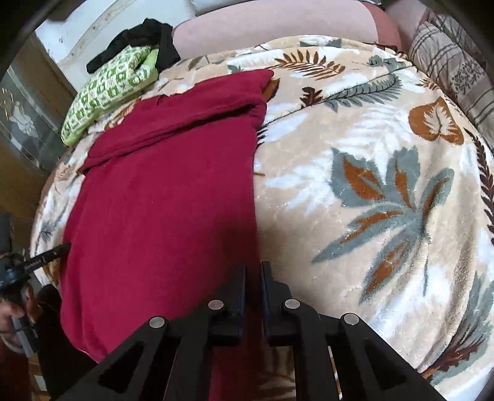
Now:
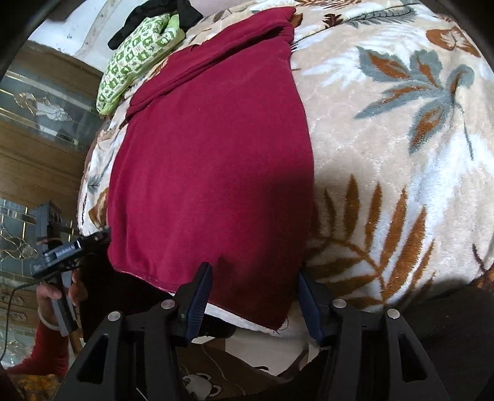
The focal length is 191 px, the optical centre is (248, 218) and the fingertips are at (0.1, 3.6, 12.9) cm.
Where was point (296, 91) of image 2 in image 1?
[254, 212]
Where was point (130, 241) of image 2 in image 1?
[86, 326]
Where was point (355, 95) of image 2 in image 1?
[318, 228]
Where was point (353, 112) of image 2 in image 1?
[311, 253]
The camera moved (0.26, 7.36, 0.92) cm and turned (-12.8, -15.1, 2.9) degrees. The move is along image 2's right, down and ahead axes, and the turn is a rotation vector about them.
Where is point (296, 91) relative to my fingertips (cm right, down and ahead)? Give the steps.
Same point in image 1: (254, 212)
Lens distortion: too large to triangulate
Depth ≈ 13.8 cm
Right of the camera ≈ 4.3 cm
Down from the camera ≈ -11.3 cm
Offset = (right, down, depth) − fingertips = (4.3, -11.3, 13.8) − (0.1, 3.6, 12.9) = (4.2, -14.9, 0.9) cm
Between the fingers? no
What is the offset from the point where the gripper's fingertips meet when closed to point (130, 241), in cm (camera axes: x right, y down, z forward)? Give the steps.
Same point in image 1: (86, 326)
Lens distortion: too large to triangulate
Depth ≈ 20.5 cm
Right of the camera ≈ -14.8 cm
Down from the camera ≈ 2.9 cm
Offset = (right, down, depth) − fingertips = (-14.8, 2.9, 20.5) − (0.1, 3.6, 12.9) = (-14.9, -0.7, 7.6) cm
Between the fingers? no
